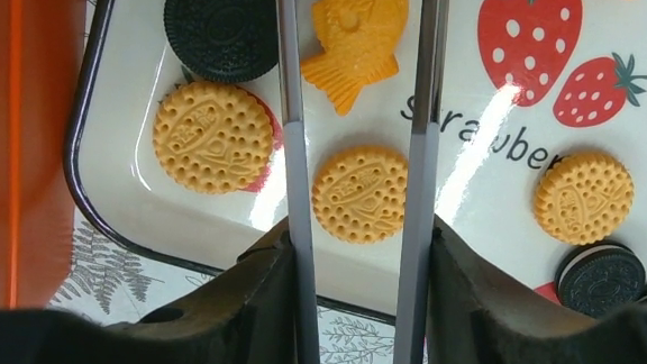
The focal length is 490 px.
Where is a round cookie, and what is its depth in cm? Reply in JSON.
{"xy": [212, 138], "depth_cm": 19.7}
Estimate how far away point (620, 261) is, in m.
0.25
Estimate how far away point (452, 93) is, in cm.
21.4
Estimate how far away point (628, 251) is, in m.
0.25
